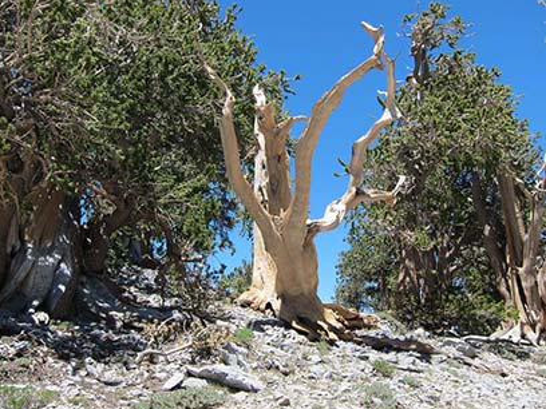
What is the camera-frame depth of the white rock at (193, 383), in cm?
748.4
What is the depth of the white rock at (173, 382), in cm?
741.8
